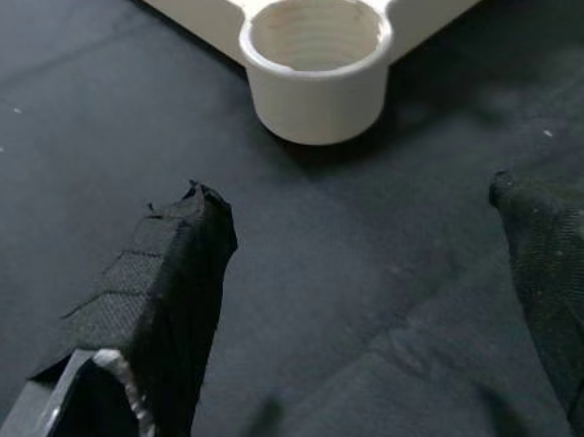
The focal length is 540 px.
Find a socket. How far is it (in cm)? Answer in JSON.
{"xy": [317, 50], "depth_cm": 22.0}
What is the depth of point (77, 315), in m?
0.066
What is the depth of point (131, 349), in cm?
6.2
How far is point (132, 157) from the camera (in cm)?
20.9
